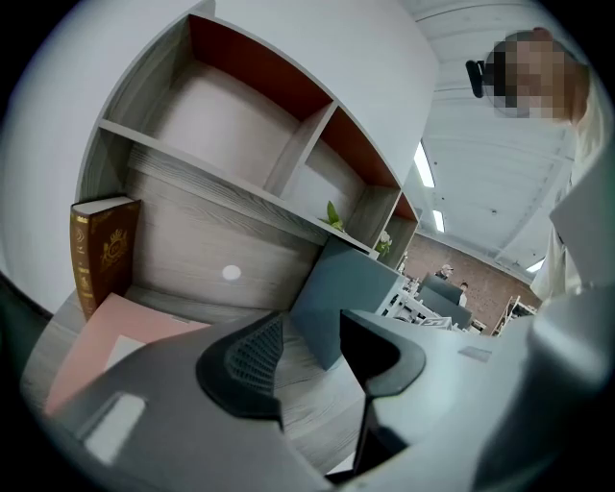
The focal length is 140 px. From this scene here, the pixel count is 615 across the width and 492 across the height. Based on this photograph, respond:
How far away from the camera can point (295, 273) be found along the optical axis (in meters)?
0.47

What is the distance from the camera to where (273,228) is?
0.37 meters

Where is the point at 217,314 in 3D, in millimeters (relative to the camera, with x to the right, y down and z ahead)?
(-250, 195, 335)

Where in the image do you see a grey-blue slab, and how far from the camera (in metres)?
[337,298], 0.373 metres

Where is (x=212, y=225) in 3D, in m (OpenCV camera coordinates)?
(-0.219, -0.042, 0.294)

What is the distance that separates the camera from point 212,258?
321 mm

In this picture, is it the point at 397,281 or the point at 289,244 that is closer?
the point at 397,281

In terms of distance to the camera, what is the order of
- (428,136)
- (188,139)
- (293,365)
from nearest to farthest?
(188,139)
(293,365)
(428,136)

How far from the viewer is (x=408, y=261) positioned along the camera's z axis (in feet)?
14.76

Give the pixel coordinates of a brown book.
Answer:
(105, 246)

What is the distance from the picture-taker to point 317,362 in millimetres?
340

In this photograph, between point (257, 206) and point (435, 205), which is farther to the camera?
point (435, 205)

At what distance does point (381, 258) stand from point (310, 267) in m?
0.34

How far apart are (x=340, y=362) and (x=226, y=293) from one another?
38.5cm

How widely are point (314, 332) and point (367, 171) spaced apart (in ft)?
1.66

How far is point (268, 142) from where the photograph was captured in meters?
0.28

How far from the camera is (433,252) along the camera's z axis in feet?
13.01

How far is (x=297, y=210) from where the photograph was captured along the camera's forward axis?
0.24 meters

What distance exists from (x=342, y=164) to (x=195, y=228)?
0.43 meters
